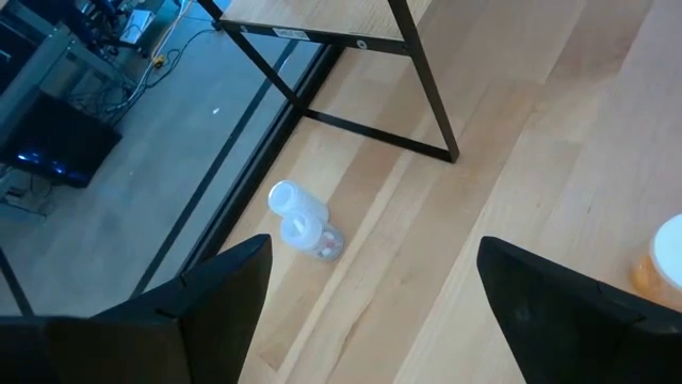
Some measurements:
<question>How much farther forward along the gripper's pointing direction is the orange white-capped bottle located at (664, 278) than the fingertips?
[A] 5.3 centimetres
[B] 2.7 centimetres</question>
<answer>A</answer>
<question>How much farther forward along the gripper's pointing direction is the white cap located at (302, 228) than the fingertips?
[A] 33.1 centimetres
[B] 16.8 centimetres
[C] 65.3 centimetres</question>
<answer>B</answer>
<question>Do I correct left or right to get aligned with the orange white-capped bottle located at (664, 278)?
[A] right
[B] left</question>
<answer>A</answer>
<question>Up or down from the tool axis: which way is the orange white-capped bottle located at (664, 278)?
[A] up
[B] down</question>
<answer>B</answer>
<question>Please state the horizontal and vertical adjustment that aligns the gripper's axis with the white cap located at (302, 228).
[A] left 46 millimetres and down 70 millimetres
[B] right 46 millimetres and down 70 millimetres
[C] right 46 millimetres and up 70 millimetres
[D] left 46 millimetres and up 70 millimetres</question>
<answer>A</answer>
